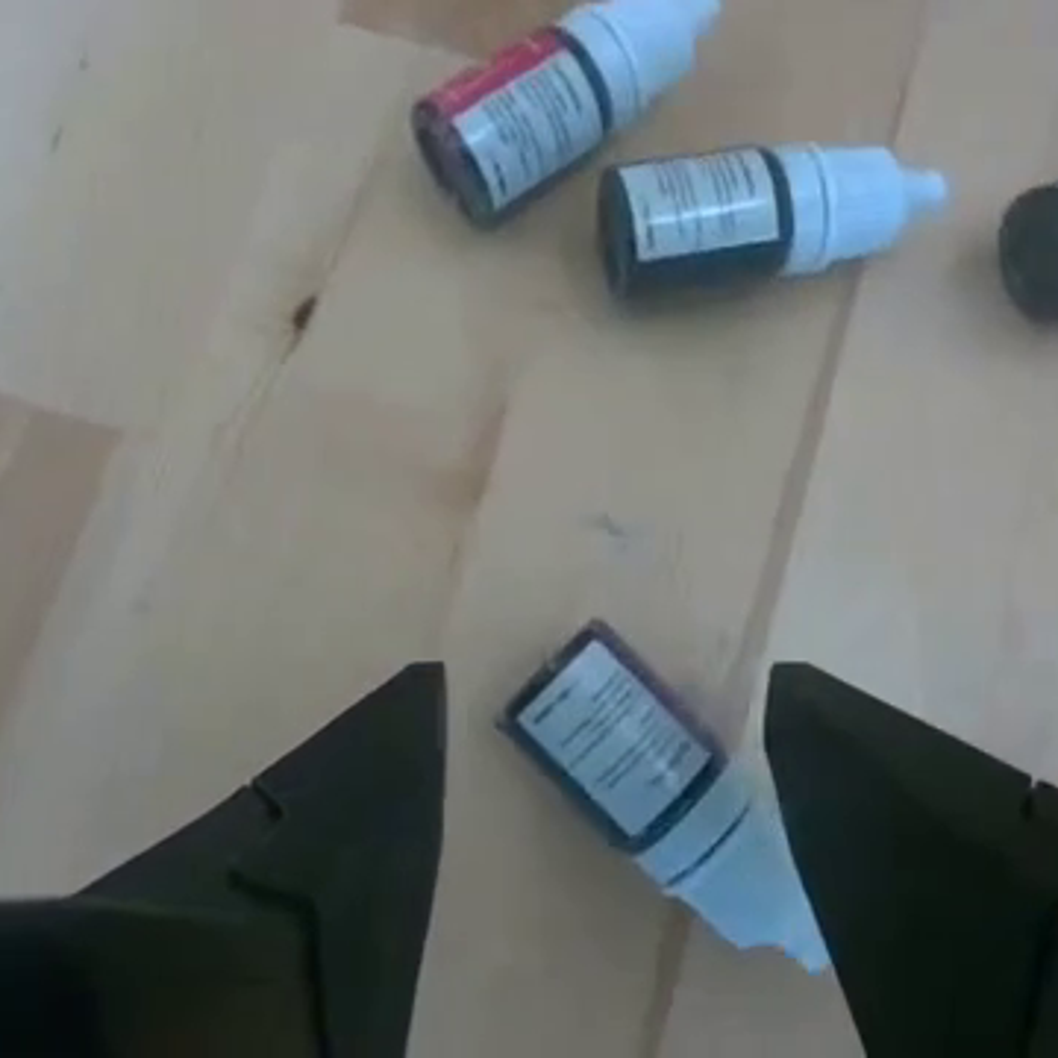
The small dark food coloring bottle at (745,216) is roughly 1.7 centimeters across.
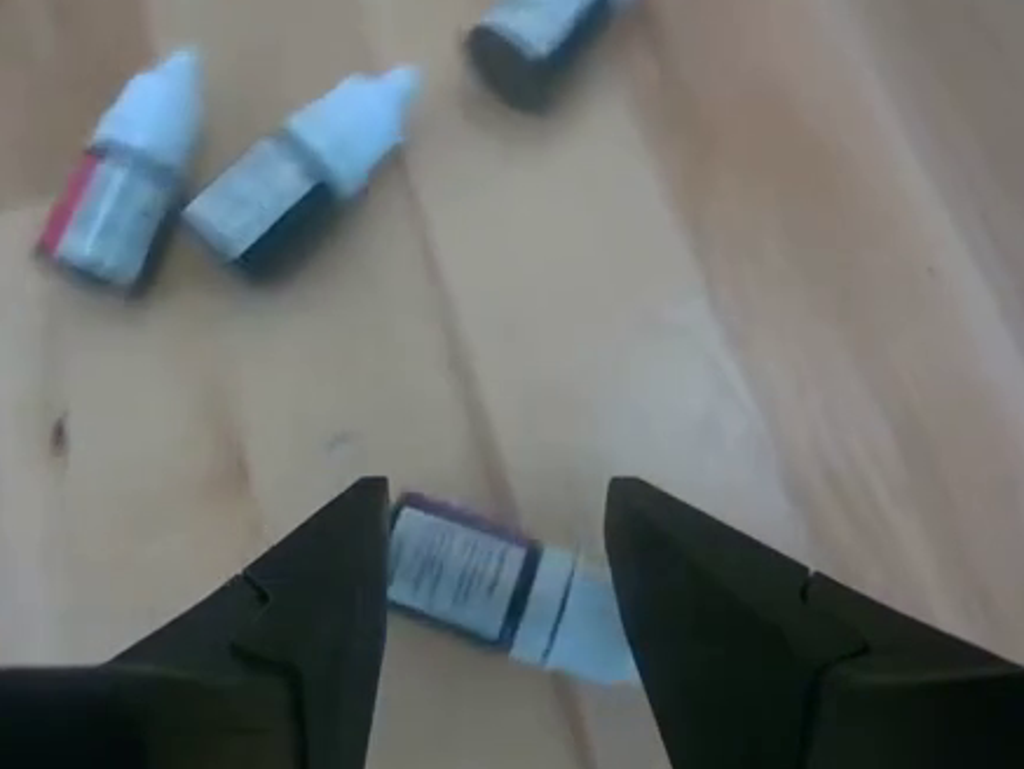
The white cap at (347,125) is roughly 1.4 centimeters across.
